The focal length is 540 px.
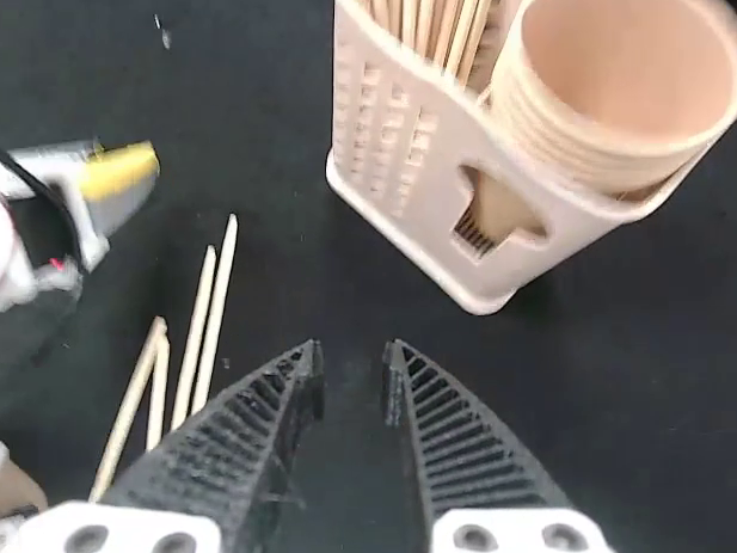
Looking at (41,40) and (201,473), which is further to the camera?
(41,40)

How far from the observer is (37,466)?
0.282m

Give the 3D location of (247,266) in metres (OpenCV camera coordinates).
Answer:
(-0.070, -0.006, 0.311)

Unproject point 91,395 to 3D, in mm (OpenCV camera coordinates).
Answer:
(-149, 64, 291)

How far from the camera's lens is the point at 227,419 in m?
0.099

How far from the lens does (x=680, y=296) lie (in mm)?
334

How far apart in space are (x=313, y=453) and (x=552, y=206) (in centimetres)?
18.1

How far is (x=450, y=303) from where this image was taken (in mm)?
319

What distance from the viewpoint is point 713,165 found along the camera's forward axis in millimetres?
354

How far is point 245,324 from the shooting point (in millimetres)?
305

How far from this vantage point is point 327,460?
0.966 ft

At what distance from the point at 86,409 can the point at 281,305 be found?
116 mm

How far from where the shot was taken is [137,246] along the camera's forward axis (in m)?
0.308

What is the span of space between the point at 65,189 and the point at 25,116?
14.0 cm

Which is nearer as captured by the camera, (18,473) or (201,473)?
(201,473)

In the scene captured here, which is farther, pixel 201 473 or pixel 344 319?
pixel 344 319

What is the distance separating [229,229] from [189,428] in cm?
23.1

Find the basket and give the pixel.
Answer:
(423,147)
